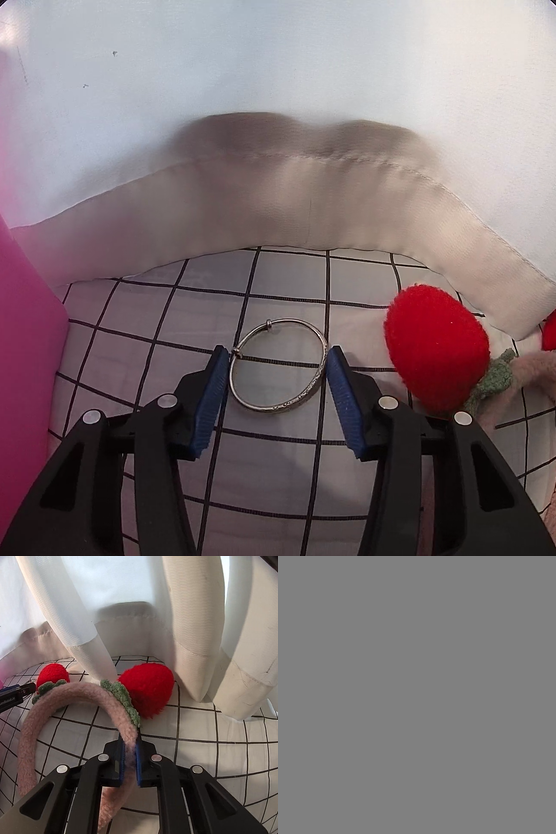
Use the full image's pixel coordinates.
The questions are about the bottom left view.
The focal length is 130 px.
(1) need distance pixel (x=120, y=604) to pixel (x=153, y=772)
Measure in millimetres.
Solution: About 171 millimetres apart.
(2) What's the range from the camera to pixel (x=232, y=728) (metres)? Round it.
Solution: Roughly 0.12 metres.
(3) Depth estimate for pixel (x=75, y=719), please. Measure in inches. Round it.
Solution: Maybe 5 inches.
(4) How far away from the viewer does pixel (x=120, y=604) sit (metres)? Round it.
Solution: I'd say 0.13 metres.
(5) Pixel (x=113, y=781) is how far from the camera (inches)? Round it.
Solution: Depth: 2 inches.
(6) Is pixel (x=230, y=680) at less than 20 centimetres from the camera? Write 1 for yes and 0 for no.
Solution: 1
